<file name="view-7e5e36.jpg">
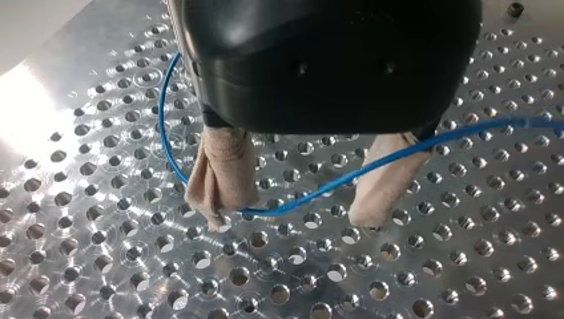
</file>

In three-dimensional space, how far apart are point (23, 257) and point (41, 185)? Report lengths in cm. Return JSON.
{"estimate_cm": 3.9}
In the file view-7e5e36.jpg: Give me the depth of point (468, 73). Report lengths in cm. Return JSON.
{"estimate_cm": 26.0}
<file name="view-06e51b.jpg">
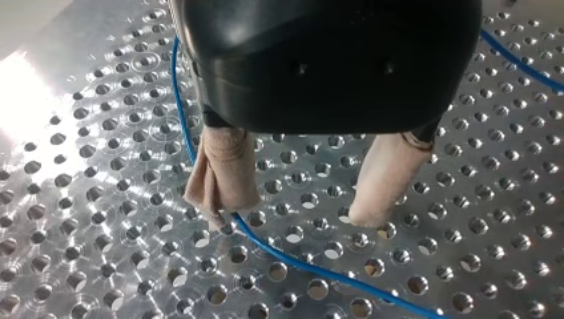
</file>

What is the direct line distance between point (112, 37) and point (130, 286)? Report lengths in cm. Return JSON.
{"estimate_cm": 17.0}
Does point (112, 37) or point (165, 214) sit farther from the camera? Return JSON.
{"estimate": "point (112, 37)"}
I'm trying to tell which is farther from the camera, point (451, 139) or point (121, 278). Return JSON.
{"estimate": "point (451, 139)"}
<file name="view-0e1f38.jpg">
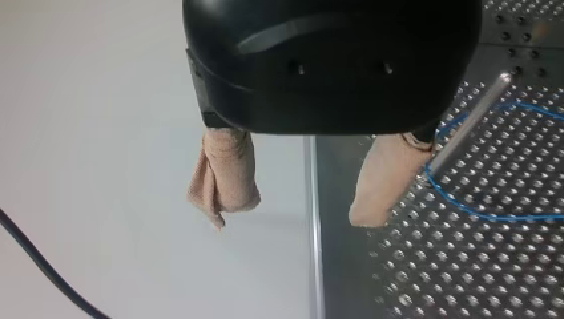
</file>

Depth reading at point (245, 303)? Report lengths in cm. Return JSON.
{"estimate_cm": 34.4}
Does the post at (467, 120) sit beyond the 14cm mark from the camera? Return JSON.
{"estimate": true}
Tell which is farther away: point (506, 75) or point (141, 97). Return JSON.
{"estimate": "point (141, 97)"}
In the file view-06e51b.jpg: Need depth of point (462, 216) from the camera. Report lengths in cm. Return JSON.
{"estimate_cm": 20.1}
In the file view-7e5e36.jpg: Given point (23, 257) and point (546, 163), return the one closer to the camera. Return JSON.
{"estimate": "point (23, 257)"}
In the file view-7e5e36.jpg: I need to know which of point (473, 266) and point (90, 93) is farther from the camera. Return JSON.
{"estimate": "point (90, 93)"}
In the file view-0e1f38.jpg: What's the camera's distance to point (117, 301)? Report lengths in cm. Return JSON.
{"estimate_cm": 33.8}
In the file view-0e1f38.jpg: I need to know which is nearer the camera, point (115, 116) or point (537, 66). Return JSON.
{"estimate": "point (115, 116)"}
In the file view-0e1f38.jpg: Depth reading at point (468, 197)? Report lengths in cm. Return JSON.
{"estimate_cm": 41.3}
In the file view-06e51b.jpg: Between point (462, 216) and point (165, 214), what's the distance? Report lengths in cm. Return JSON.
{"estimate_cm": 14.7}
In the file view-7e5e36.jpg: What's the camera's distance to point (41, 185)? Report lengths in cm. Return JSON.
{"estimate_cm": 21.1}
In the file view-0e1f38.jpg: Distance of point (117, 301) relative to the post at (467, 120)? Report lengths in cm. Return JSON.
{"estimate_cm": 32.4}
